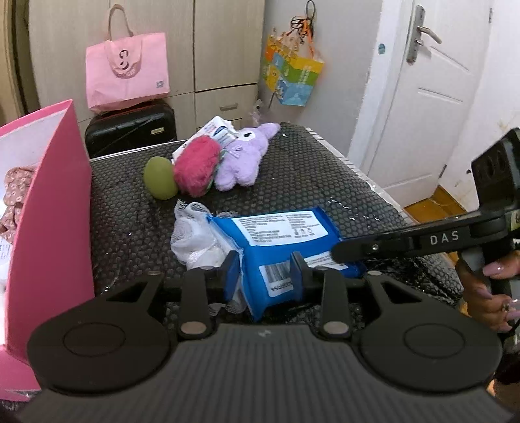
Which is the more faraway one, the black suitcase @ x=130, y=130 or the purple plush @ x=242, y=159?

The black suitcase.

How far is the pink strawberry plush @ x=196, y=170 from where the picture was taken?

23.0 cm.

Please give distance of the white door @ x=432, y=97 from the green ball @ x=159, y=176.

107.1 cm.

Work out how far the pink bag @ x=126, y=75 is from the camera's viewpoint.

68.6 cm.

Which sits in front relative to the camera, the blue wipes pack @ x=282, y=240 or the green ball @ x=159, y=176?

The blue wipes pack.

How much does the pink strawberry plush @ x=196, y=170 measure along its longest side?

6.5 cm.

